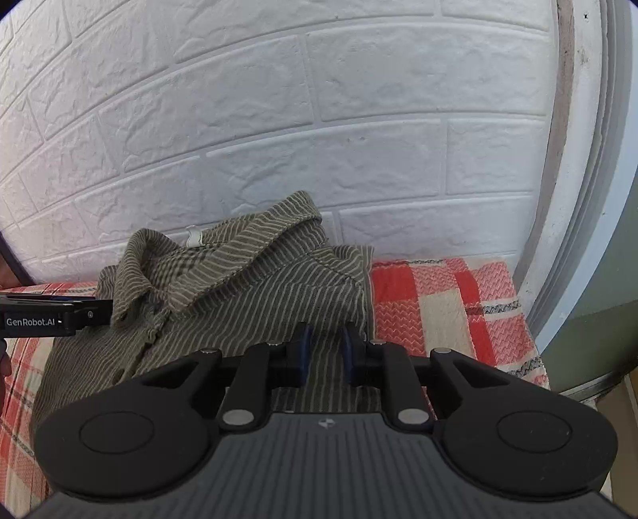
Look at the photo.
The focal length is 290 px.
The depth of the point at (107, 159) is 0.22 m.
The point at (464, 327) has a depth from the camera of 0.20 m.
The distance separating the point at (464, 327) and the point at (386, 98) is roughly 0.18 m.
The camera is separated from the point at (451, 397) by 0.07 m.
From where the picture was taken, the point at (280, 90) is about 0.19 m away.
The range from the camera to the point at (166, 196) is 0.25 m.
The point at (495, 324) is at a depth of 0.19 m.
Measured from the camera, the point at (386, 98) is 0.19 m away.
